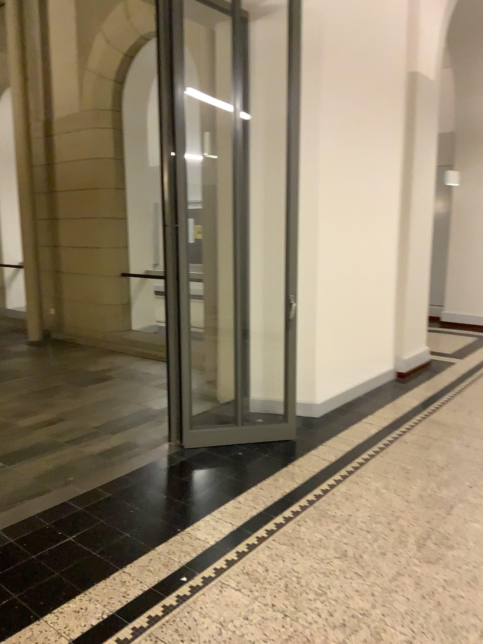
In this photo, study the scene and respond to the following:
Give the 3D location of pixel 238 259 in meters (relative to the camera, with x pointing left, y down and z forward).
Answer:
(0.01, -0.38, 3.69)

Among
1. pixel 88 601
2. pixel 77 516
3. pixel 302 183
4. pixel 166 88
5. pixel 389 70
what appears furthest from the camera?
pixel 389 70

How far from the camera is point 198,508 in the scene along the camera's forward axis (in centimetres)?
295

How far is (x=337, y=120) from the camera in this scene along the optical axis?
4.24 metres

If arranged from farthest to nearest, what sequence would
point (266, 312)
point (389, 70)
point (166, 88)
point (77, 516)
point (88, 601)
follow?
1. point (389, 70)
2. point (266, 312)
3. point (166, 88)
4. point (77, 516)
5. point (88, 601)

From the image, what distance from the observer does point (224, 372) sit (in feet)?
13.9

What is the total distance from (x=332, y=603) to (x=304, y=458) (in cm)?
141

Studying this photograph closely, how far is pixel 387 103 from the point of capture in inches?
195

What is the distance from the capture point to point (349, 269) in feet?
15.3

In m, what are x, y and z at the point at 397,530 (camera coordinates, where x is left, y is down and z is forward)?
(-0.80, 1.11, 2.75)

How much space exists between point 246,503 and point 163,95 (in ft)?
8.30

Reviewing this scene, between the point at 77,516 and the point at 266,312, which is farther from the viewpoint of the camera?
the point at 266,312

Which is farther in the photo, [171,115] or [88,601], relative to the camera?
[171,115]

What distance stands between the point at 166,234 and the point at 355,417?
7.03 feet

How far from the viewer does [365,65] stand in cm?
449

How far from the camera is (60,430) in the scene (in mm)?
4090

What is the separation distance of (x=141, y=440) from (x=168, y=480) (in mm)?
707

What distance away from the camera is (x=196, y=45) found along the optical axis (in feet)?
11.4

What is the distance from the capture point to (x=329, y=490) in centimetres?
317

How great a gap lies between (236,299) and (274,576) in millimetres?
1881

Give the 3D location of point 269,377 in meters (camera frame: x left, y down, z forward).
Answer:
(-0.24, 0.52, 4.47)

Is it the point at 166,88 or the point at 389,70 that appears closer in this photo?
the point at 166,88

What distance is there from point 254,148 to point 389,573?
308 cm
